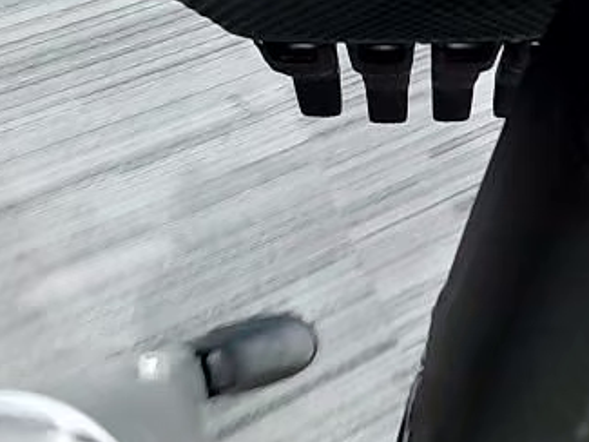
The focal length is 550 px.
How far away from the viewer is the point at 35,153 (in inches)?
25.23

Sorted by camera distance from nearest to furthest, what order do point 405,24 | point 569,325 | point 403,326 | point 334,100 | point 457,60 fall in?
point 569,325, point 405,24, point 457,60, point 334,100, point 403,326

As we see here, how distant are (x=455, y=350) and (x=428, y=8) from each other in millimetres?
50

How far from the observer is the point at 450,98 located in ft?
0.48

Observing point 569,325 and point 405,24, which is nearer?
point 569,325

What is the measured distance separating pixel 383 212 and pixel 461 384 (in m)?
0.57

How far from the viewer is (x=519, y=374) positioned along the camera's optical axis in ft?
0.22

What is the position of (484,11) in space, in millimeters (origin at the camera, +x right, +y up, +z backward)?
(27, 30, -75)

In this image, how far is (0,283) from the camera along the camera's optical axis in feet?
2.08

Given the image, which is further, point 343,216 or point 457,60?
point 343,216

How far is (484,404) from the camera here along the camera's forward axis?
7.2 centimetres

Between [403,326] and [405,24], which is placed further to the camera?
[403,326]

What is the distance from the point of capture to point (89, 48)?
0.65 meters

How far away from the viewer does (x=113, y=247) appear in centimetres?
63.5

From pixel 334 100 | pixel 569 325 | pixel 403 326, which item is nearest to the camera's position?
pixel 569 325

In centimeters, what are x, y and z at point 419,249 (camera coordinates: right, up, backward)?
(14.4, -3.4, -63.1)

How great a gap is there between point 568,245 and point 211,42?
25.25 inches

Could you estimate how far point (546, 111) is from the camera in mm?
56

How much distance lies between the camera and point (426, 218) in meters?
0.64

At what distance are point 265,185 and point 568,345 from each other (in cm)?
58.4

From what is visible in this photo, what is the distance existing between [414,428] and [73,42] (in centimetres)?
65.3

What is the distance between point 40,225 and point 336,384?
0.35m

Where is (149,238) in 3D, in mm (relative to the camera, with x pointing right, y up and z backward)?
(-147, -16, -635)
